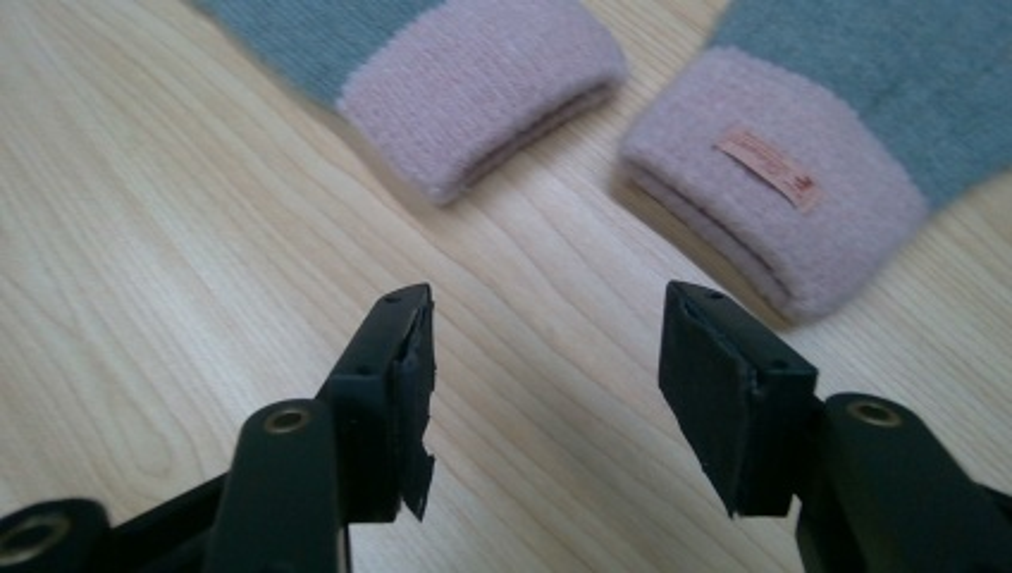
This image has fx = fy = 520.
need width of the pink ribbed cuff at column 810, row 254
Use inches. That'd be about 3.2 inches.
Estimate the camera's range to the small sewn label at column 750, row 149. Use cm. 15.2 centimetres or so.
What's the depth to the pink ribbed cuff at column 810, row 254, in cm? I'd estimate 14.5 centimetres.
